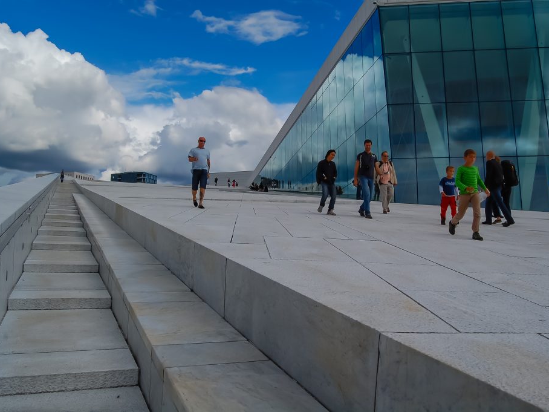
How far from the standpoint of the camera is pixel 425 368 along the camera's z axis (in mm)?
1435

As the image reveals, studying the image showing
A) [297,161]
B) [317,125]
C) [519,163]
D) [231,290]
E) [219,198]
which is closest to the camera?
[231,290]

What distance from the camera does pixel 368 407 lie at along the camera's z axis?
63.4 inches

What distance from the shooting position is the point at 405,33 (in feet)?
61.8

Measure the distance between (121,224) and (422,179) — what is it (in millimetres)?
14910

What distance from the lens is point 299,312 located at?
83.4 inches

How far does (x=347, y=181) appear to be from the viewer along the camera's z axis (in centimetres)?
2228

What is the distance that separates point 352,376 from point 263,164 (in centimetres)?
5382

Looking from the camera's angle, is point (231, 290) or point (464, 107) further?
point (464, 107)

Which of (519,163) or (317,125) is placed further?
(317,125)

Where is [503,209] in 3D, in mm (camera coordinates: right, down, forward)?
(5186, 67, 8220)

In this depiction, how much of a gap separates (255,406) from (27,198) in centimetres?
444

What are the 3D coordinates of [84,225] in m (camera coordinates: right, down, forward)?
(-3.83, 0.39, 7.33)

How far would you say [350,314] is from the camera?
186 centimetres

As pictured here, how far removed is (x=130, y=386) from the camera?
258 cm

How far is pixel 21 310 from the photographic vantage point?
3555 mm

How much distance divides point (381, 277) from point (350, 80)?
2168cm

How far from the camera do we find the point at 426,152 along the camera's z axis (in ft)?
58.9

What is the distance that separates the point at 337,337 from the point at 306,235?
3389mm

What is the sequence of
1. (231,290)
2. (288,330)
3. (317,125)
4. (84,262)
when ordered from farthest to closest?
(317,125) > (84,262) > (231,290) > (288,330)

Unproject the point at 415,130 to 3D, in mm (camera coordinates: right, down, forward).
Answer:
(7033, -3736, 18100)

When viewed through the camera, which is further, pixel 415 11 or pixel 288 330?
pixel 415 11

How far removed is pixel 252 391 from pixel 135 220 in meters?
4.63
